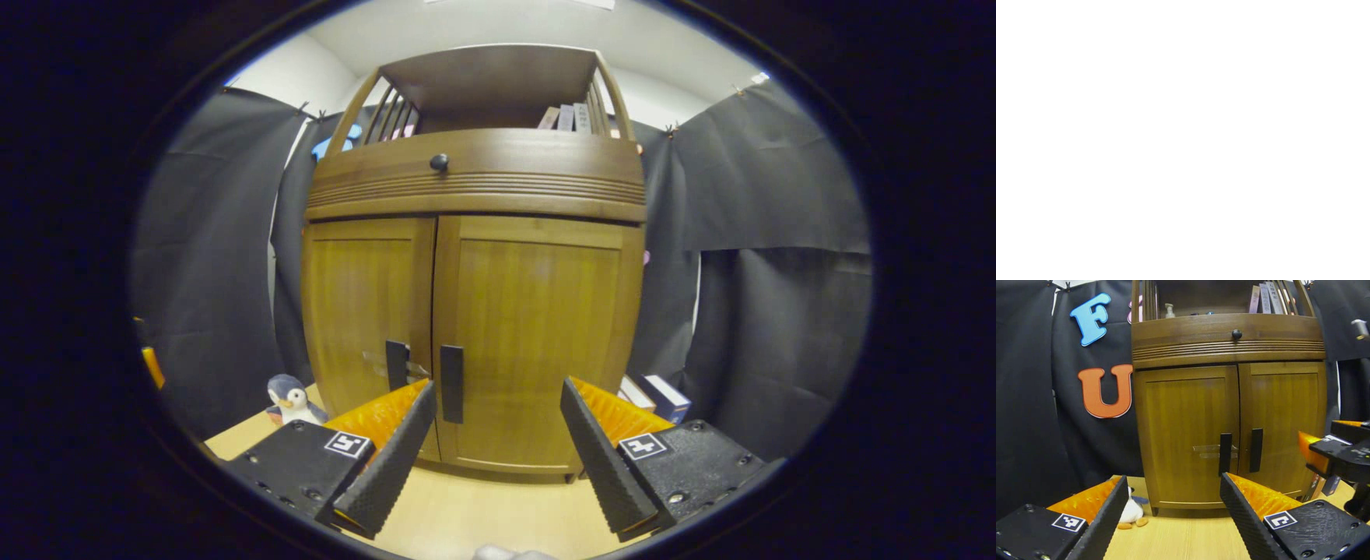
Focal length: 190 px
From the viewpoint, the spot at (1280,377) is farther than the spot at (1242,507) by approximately 30 cm.
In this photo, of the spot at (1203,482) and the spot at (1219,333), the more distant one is the spot at (1203,482).
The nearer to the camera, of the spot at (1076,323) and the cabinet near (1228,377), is the cabinet near (1228,377).
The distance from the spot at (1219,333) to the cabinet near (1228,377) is 13 cm.
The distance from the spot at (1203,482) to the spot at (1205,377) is 33 cm.
